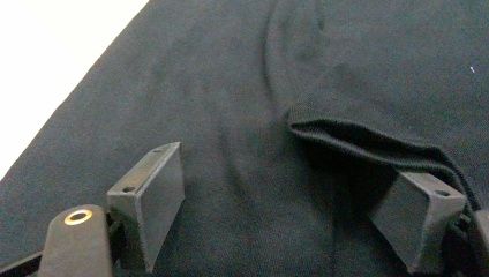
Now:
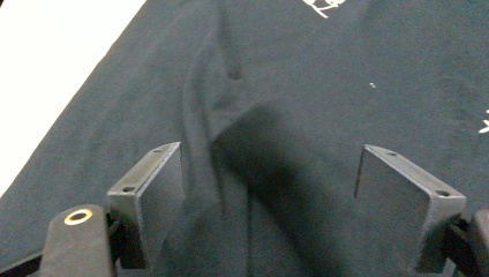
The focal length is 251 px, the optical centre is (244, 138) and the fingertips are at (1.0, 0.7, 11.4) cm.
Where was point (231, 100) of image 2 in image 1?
[315, 54]
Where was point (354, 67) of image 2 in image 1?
[452, 44]
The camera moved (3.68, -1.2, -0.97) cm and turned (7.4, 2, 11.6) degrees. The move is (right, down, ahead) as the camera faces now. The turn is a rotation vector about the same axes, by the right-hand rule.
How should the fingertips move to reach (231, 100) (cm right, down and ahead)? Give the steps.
Match in image 1: (315, 54)
Lens distortion: small
With the camera's turn undone = (315, 54) rotated by (-7.4, -2, -11.6) degrees = (289, 78)
Disparity in x = 289 - 231 = 58 px
Pixels from centre = 289 - 244 = 45 px
Depth = (focal length * move right - pixels from centre * move ahead) / disparity = (251 * 3.68 - 45 * (-0.97)) / 58 = (923.68 - (-43.65)) / 58 = 967.33 / 58 = 16.7 cm
Right of the camera = (x - centre x) * depth / focal length = (231 - 244) * 16.7 / 251 = -0.9 cm
Down from the camera = (y - centre y) * depth / focal length = (100 - 138) * 16.7 / 251 = -2.5 cm
Offset = (right, down, depth) - fingertips = (-0.9, -2.5, 16.7) - (1.0, 0.7, 11.4) = (-1.9, -3.2, 5.3) cm
Would the fingertips close on that exact spot? no
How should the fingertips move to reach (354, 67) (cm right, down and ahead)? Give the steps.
Match in image 1: (452, 44)
Lens distortion: small
With the camera's turn undone = (452, 44) rotated by (-7.4, -2, -11.6) degrees = (410, 46)
Disparity in x = 410 - 354 = 56 px
Pixels from centre = 410 - 244 = 166 px
Depth = (focal length * move right - pixels from centre * move ahead) / disparity = (251 * 3.68 - 166 * (-0.97)) / 56 = (923.68 - (-161.02)) / 56 = 1084.7 / 56 = 19.4 cm
Right of the camera = (x - centre x) * depth / focal length = (354 - 244) * 19.4 / 251 = 8.5 cm
Down from the camera = (y - centre y) * depth / focal length = (67 - 138) * 19.4 / 251 = -5.5 cm
Offset = (right, down, depth) - fingertips = (8.5, -5.5, 19.4) - (1.0, 0.7, 11.4) = (7.5, -6.2, 8.0) cm
Would the fingertips close on that exact spot? no
